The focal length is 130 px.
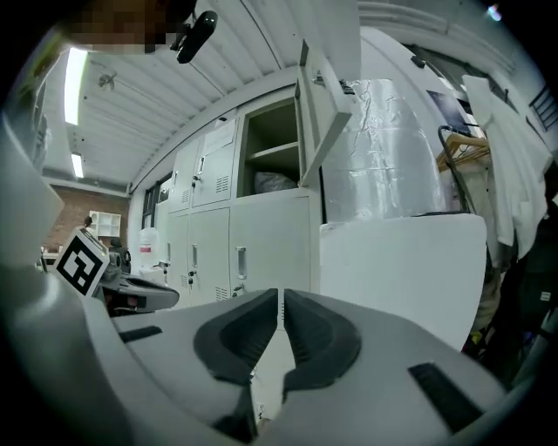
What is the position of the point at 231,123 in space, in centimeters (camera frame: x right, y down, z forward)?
(-24.2, -49.6, 53.3)

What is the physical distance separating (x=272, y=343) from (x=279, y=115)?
0.934 metres

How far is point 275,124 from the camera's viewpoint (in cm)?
55.3

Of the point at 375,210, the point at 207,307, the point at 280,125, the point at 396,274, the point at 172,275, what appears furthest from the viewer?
the point at 172,275

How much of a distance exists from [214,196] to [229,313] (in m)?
0.541

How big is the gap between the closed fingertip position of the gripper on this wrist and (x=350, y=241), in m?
0.227

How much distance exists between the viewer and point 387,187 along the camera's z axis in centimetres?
34.2

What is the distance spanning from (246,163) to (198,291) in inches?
24.61

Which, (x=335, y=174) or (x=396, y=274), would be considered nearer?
(x=396, y=274)

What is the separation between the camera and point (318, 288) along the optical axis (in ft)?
1.087

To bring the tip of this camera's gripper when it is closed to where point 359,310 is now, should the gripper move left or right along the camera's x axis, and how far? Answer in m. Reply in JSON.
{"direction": "right", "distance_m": 0.052}

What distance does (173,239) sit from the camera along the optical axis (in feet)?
2.066

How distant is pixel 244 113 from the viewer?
508 mm

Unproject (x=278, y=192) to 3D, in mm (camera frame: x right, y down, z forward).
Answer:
(-6, -100, 404)

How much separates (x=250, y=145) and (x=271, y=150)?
0.131 metres

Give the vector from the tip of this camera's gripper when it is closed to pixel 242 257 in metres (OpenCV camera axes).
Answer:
(-0.123, 0.062, 0.328)

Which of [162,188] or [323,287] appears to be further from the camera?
[162,188]

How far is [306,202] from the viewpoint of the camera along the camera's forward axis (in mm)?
368

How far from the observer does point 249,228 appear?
1.419 feet

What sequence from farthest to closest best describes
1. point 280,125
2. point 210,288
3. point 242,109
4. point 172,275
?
point 242,109
point 172,275
point 280,125
point 210,288

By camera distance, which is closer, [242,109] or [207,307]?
[207,307]

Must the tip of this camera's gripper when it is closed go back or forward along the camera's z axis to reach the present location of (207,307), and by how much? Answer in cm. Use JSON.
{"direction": "back", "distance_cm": 4.0}

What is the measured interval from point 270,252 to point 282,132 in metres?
0.599

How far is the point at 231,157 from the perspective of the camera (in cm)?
50.2

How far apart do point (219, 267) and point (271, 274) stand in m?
0.230

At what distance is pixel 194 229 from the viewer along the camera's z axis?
0.552m

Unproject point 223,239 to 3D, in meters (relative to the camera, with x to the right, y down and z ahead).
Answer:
(-0.216, 0.058, 0.475)
